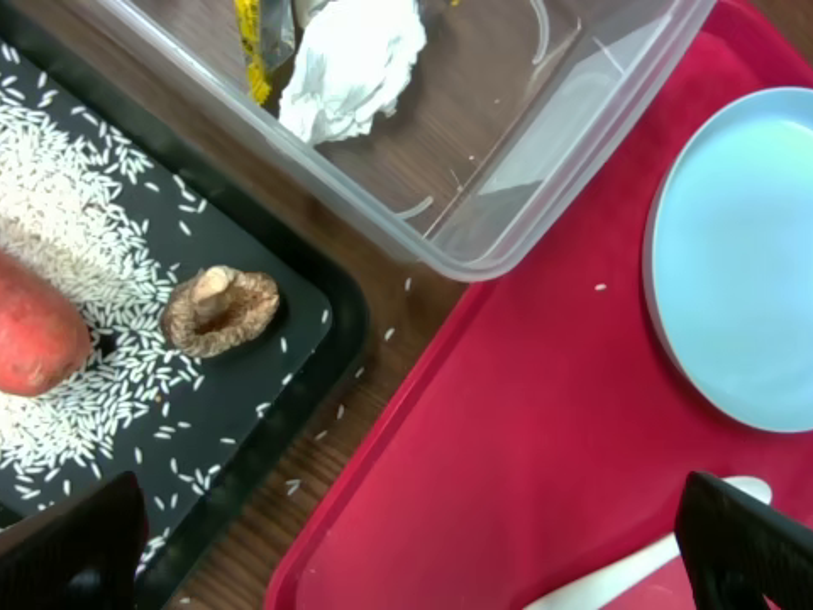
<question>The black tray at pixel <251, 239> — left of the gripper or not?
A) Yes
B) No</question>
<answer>A</answer>
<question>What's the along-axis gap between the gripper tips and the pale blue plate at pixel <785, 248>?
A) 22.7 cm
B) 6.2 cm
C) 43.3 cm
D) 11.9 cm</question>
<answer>A</answer>
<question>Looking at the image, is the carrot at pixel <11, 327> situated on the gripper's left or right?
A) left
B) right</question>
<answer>A</answer>
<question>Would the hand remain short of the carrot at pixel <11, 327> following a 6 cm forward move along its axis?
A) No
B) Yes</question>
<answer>B</answer>
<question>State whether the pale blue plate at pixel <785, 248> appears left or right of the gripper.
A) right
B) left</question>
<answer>A</answer>
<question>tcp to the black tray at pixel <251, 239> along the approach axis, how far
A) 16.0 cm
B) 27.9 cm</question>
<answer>A</answer>
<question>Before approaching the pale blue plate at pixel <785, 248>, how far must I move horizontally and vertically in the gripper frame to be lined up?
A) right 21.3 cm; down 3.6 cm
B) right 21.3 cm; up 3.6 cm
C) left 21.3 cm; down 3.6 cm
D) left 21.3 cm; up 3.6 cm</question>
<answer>A</answer>
